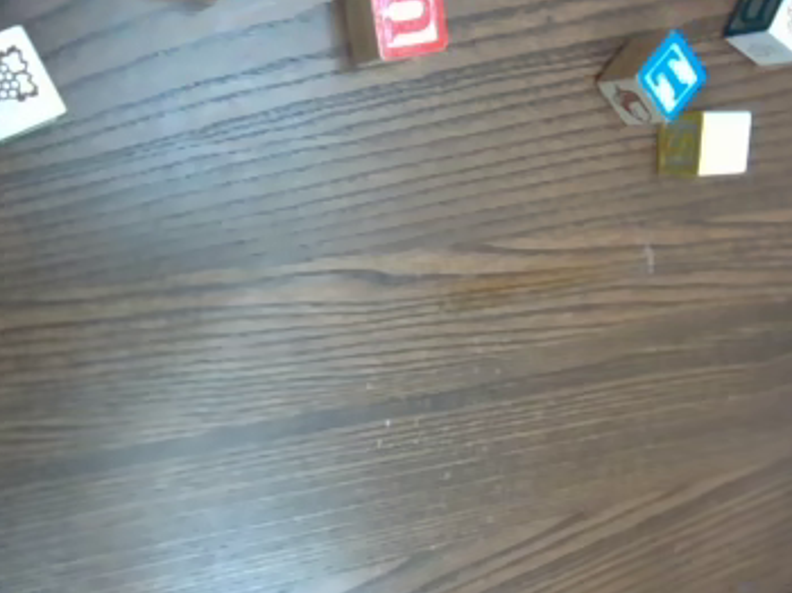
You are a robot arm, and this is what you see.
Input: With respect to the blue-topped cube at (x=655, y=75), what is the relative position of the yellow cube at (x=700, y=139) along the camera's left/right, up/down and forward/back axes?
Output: 2.9 cm right, 2.3 cm down, 1.9 cm forward
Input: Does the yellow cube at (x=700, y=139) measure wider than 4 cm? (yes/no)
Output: No
